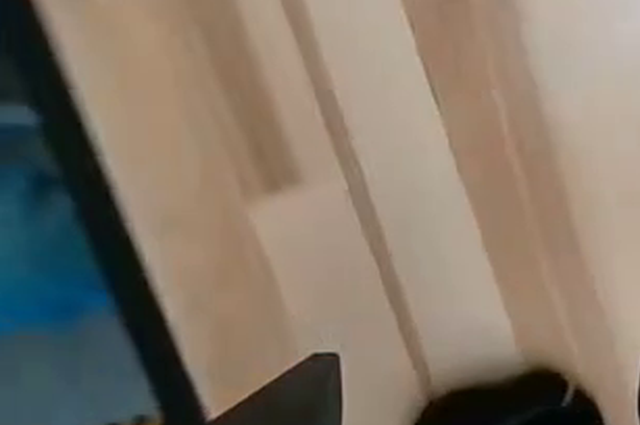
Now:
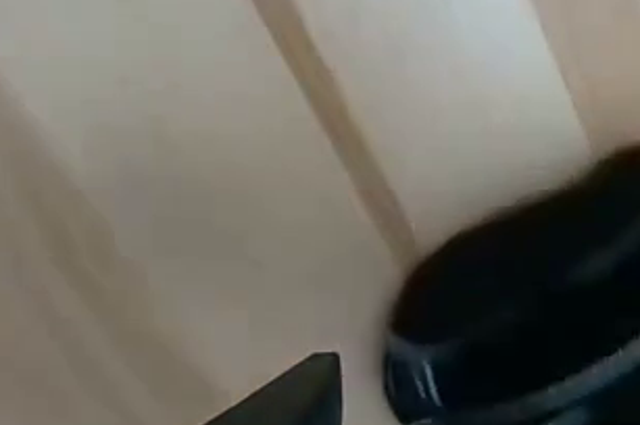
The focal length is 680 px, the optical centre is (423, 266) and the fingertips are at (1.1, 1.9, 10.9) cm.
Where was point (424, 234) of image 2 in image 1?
[436, 386]
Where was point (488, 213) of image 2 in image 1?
[468, 384]
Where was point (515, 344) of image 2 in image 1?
out of view
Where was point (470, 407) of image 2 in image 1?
out of view
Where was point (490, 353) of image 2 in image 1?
out of view
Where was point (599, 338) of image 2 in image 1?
out of view
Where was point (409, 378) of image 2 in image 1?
out of view
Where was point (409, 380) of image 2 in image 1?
out of view
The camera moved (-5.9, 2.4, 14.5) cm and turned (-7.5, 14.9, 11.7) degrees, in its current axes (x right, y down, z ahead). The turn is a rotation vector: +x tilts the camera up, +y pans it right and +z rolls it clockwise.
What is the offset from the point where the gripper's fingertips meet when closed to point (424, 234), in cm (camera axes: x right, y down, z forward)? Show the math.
In image 1: (436, 386)
Lens distortion: small
Corrected for the turn = (436, 386) rotated by (7.5, -14.9, -11.7) degrees = (274, 311)
Parallax in x = 274 - 424 = -150 px
Pixels from centre = 274 - 423 = -149 px
Depth = (focal length · move right - pixels from centre · move ahead) / parallax = (680 · (-5.9) - (-149) · 14.5) / (-150) = (-4012 - (-2160.5)) / (-150) = -1851.5 / (-150) = 12.3 cm
Right of the camera = (x - centre x) · depth / focal length = (424 - 423) · 12.3 / 680 = 0.0 cm
Down from the camera = (y - centre y) · depth / focal length = (234 - 266) · 12.3 / 680 = -0.6 cm
Offset = (right, down, depth) - fingertips = (0.0, -0.6, 12.3) - (1.1, 1.9, 10.9) = (-1.1, -2.5, 1.4) cm
Between the fingers? no
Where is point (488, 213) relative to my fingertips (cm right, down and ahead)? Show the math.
In image 1: (468, 384)
Lens distortion: small
Corrected for the turn = (468, 384) rotated by (7.5, -14.9, -11.7) degrees = (305, 301)
Parallax in x = 305 - 488 = -183 px
Pixels from centre = 305 - 423 = -118 px
Depth = (focal length · move right - pixels from centre · move ahead) / parallax = (680 · (-5.9) - (-118) · 14.5) / (-183) = (-4012 - (-1711)) / (-183) = -2301 / (-183) = 12.6 cm
Right of the camera = (x - centre x) · depth / focal length = (488 - 423) · 12.6 / 680 = 1.2 cm
Down from the camera = (y - centre y) · depth / focal length = (213 - 266) · 12.6 / 680 = -1.0 cm
Offset = (right, down, depth) - fingertips = (1.2, -1.0, 12.6) - (1.1, 1.9, 10.9) = (0.1, -2.9, 1.7) cm
Between the fingers? no
